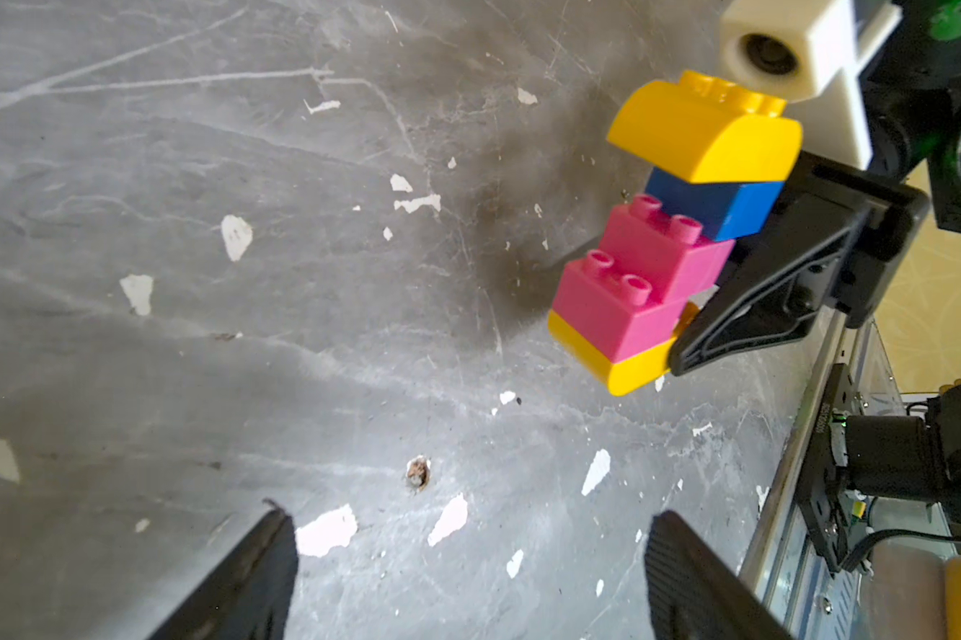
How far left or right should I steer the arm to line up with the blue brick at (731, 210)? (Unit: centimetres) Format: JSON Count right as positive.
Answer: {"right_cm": 8.6}
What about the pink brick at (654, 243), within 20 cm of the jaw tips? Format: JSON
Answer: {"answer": true}
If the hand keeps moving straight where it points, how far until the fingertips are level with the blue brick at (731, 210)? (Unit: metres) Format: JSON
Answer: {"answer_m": 0.084}
